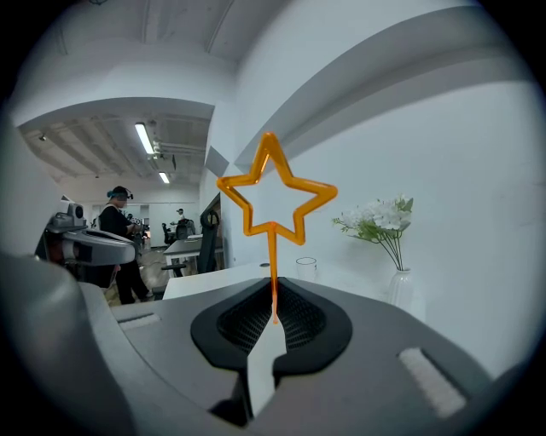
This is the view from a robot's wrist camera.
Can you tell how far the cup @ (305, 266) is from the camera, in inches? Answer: Its depth is about 17.3 inches.
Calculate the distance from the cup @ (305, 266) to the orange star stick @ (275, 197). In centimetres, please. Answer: Estimated: 45.3 centimetres.
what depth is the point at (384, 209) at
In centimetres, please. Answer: Maybe 21.7 centimetres.
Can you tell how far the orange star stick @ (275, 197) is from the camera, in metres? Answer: The camera is 0.768 metres from the orange star stick @ (275, 197).
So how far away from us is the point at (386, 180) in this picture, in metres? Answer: The camera is 0.303 metres from the point at (386, 180).
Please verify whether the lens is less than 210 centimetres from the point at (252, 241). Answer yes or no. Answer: yes
